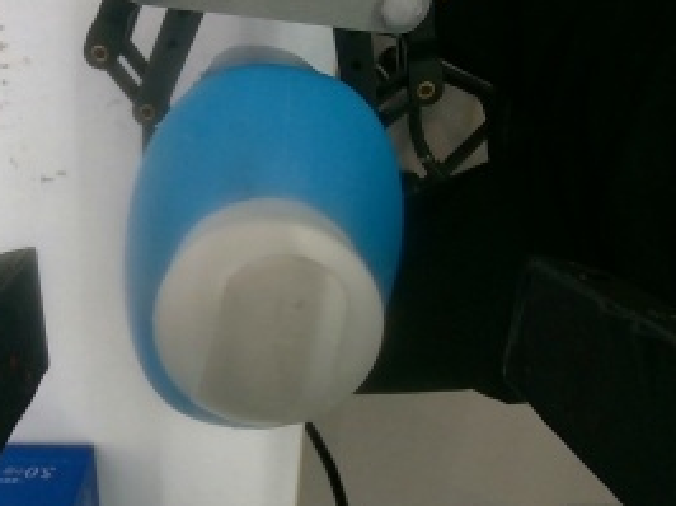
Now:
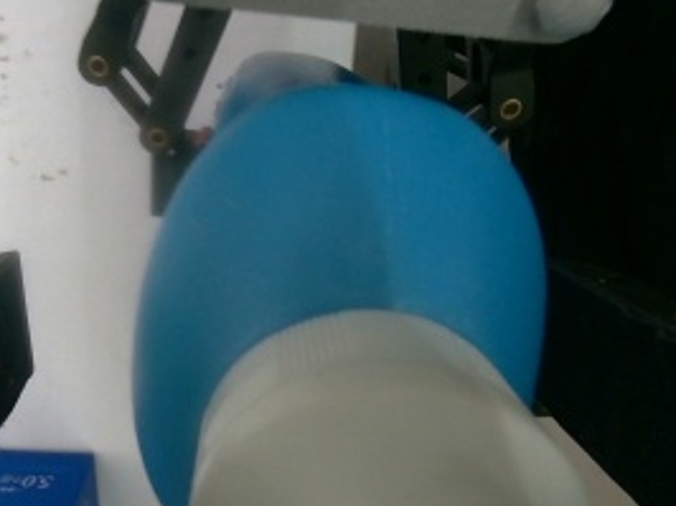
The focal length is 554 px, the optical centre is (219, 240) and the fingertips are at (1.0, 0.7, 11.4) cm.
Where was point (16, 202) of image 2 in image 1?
[17, 203]
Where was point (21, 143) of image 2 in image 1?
[21, 146]
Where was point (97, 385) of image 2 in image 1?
[97, 378]
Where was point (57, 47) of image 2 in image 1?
[55, 54]
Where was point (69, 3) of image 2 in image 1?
[66, 13]
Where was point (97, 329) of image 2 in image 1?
[97, 324]
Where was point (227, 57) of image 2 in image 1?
[203, 50]
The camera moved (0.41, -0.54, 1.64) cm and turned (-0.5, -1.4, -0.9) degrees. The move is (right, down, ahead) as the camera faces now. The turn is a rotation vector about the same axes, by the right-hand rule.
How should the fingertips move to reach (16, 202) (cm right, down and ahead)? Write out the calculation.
Match in image 1: (17, 203)
Lens distortion: small
Without the rotation = (17, 203) rotated by (0.5, 1.4, 0.9) degrees = (33, 195)
Disparity in x = 33 - 16 = 17 px
Pixels from centre = 33 - 219 = -186 px
Depth = (focal length * move right - pixels from centre * move ahead) / disparity = (554 * 0.41 - (-186) * 1.64) / 17 = (227.14 - (-305.04)) / 17 = 532.18 / 17 = 31.3 cm
Right of the camera = (x - centre x) * depth / focal length = (16 - 219) * 31.3 / 554 = -11.5 cm
Down from the camera = (y - centre y) * depth / focal length = (202 - 240) * 31.3 / 554 = -2.1 cm
From the fingertips = (right, down, depth) - fingertips = (-11.5, -2.1, 31.3) - (1.0, 0.7, 11.4) = (-12.5, -2.8, 19.9) cm
Would the fingertips close on that exact spot? no
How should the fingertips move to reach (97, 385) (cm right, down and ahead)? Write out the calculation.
Match in image 1: (97, 378)
Lens distortion: small
Without the rotation = (97, 378) rotated by (0.5, 1.4, 0.9) degrees = (109, 370)
Disparity in y = 370 - 385 = -15 px
Pixels from centre = 370 - 240 = 130 px
Depth = (focal length * move down - pixels from centre * move ahead) / disparity = (554 * (-0.54) - 130 * 1.64) / (-15) = (-299.16 - 213.2) / (-15) = -512.36 / (-15) = 34.2 cm
Right of the camera = (x - centre x) * depth / focal length = (97 - 219) * 34.2 / 554 = -7.5 cm
Down from the camera = (y - centre y) * depth / focal length = (385 - 240) * 34.2 / 554 = 9.0 cm
From the fingertips = (right, down, depth) - fingertips = (-7.5, 9.0, 34.2) - (1.0, 0.7, 11.4) = (-8.5, 8.3, 22.8) cm
Would the fingertips close on that exact spot? no
